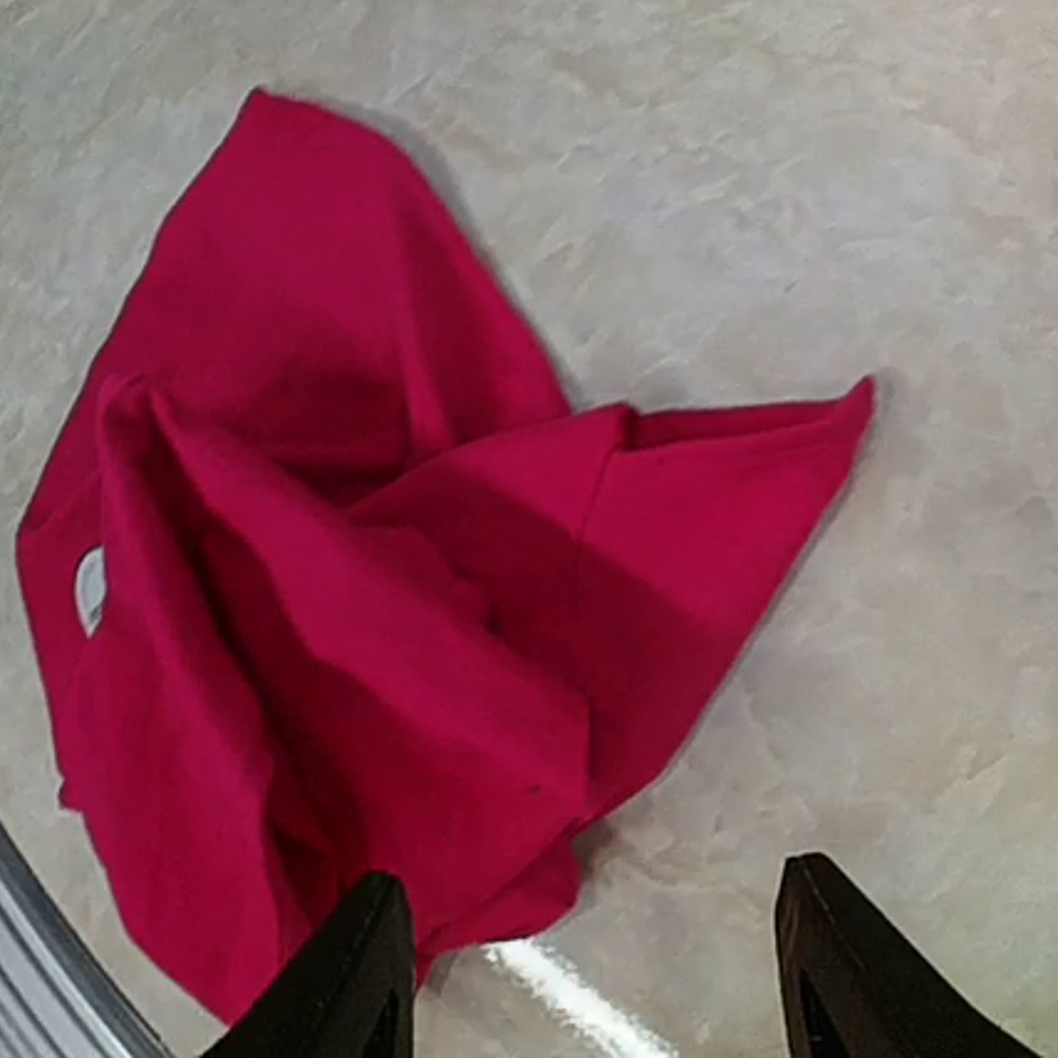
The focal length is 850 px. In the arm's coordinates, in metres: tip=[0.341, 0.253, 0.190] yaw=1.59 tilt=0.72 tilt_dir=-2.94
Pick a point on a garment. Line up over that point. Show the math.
Garment: at (424, 610)
Where the gripper would land: (672, 771)
Gap right in the image ≈ -0.053 m
Gap up in the image ≈ 0.047 m
Image right, in the arm's axes = (cos(yaw), sin(yaw)) = (cos(1.59), sin(1.59)) = (-0.019, 1.000)
Image up, in the arm's axes = (-sin(yaw), cos(yaw)) = (-1.000, -0.019)
Move = gap right × image right + gap up × image up = -0.053 × (-0.019, 1.000) + 0.047 × (-1.000, -0.019) = (-0.046, -0.054) m
New position = tip + move = (0.341, 0.253) + (-0.046, -0.054) = (0.295, 0.199) m
Distance to move = √((-0.046)² + (-0.054)²) = 0.071 m
Lined up before the move (within 0.02 m)? 0.071 ≥ 0.02, so no
